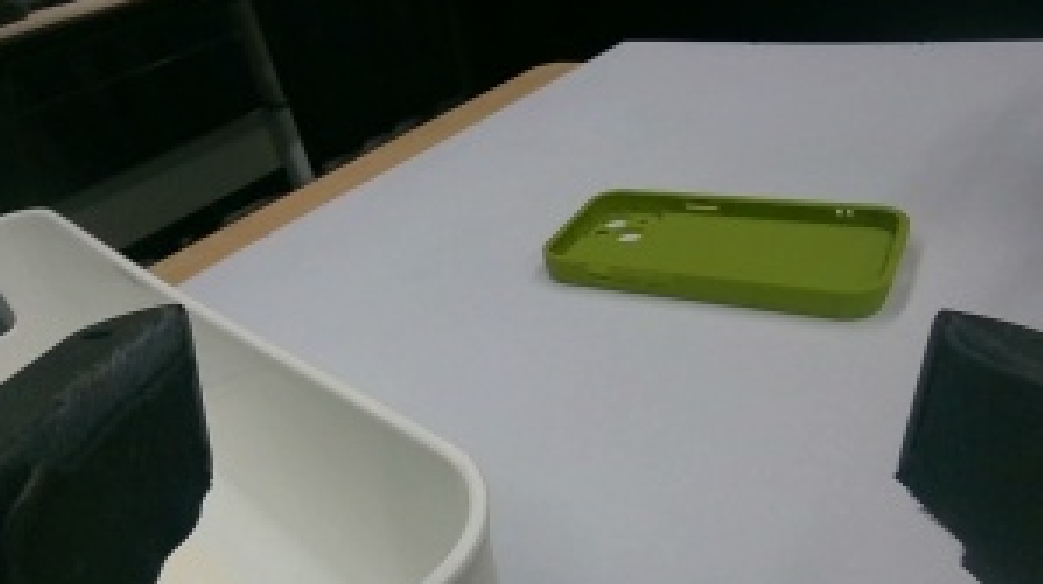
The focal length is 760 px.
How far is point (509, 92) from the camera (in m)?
0.689
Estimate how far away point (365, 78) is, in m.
2.476
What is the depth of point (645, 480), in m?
0.247
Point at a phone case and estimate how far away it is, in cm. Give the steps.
Location: (785, 257)
Edge pixels: (551, 242), (897, 263)
Size in the image = √((897 - 551)² + (263 - 242)²) = 347 px
Actual size ≈ 15.3 cm
Depth = focal length · actual size / size in the image = 760 · 15.3 / 347 = 33.5 cm
